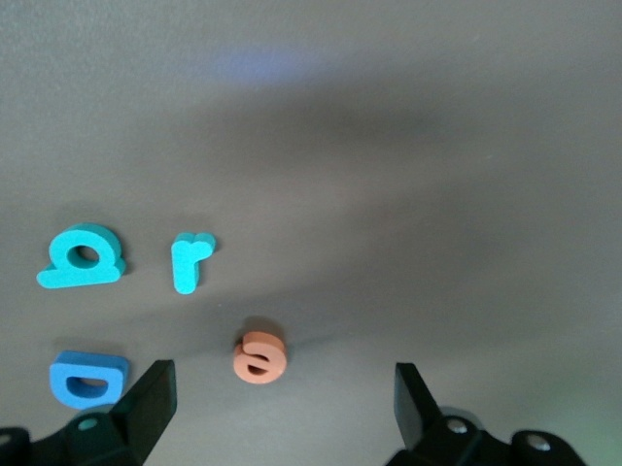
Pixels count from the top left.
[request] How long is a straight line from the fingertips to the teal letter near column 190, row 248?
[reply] 6.8 cm
